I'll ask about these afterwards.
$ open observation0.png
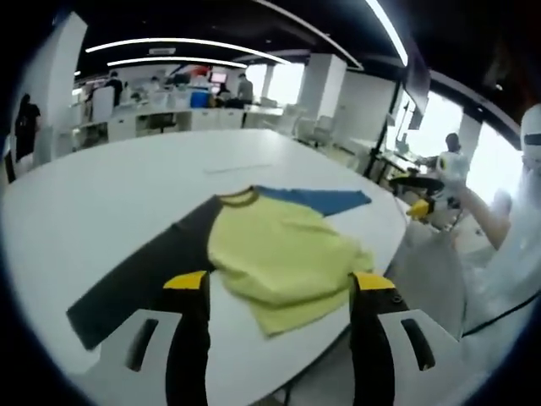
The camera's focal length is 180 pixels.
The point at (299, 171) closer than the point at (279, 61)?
Yes.
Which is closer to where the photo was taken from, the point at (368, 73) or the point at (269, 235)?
The point at (269, 235).
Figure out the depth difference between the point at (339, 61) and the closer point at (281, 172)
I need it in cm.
269.5 centimetres.
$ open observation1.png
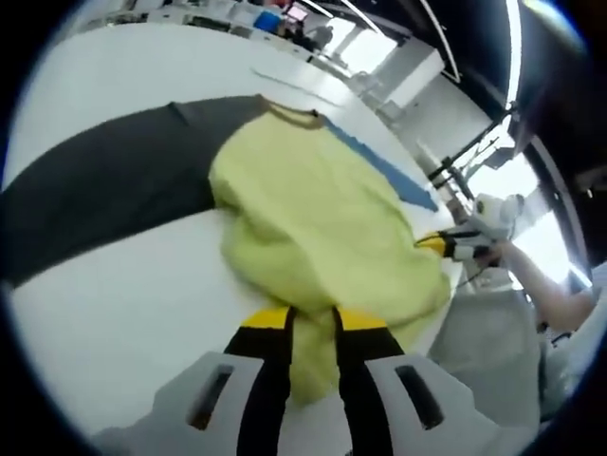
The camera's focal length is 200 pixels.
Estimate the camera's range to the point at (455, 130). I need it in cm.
337.2 centimetres.
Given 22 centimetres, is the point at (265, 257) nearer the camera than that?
Yes.
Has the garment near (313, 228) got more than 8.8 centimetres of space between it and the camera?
Yes.
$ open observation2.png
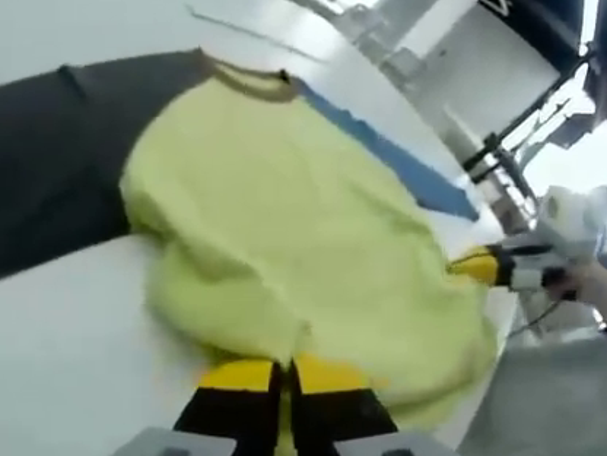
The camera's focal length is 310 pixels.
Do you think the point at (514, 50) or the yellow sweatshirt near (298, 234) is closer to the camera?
The yellow sweatshirt near (298, 234).
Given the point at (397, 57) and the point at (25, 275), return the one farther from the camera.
The point at (397, 57).
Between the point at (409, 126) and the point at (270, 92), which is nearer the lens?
The point at (270, 92).
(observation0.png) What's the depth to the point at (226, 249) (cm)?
31.9 centimetres.
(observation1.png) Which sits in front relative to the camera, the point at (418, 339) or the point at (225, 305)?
The point at (225, 305).
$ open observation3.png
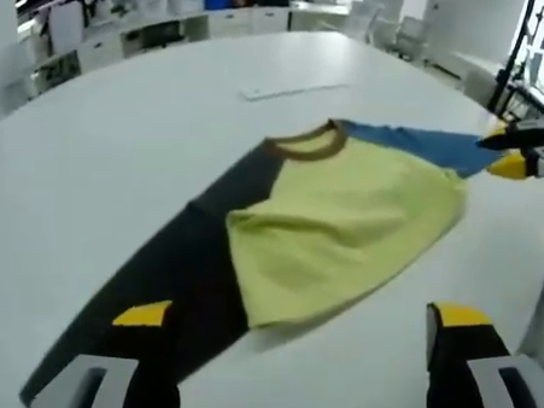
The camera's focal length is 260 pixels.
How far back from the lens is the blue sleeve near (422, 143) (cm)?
38.8 centimetres.
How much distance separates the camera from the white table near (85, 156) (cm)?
34.4 centimetres.
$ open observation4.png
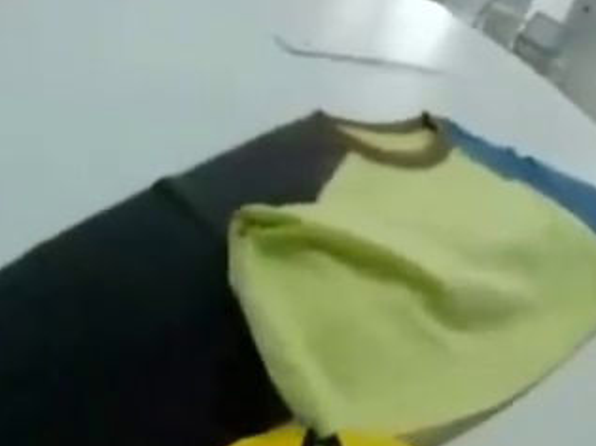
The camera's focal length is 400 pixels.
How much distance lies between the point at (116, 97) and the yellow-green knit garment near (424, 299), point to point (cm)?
26.5 centimetres.
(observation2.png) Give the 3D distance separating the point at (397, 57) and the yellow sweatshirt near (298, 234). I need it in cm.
398.2 centimetres.
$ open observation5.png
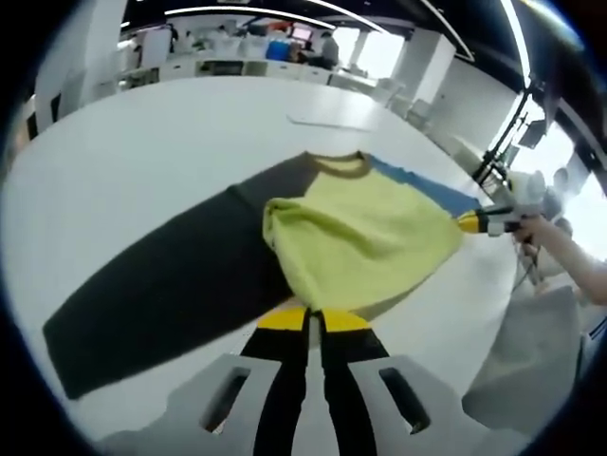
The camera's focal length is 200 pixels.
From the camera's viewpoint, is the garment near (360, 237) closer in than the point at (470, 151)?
Yes.
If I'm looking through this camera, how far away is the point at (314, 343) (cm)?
14.0 centimetres.
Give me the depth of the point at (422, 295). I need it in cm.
20.1 centimetres.
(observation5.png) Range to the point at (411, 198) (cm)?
30.4 centimetres.
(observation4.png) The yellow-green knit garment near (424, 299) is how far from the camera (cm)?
18.5 centimetres.
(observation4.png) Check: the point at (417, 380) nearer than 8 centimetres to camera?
No.
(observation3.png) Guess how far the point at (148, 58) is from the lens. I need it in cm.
69.9 centimetres.
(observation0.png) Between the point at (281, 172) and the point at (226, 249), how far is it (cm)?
43.2 centimetres.
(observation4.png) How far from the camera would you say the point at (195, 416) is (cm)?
13.9 centimetres.
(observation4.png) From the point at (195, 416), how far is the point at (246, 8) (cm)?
54.3 centimetres.
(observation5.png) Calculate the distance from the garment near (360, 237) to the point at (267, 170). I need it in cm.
15.8 centimetres.
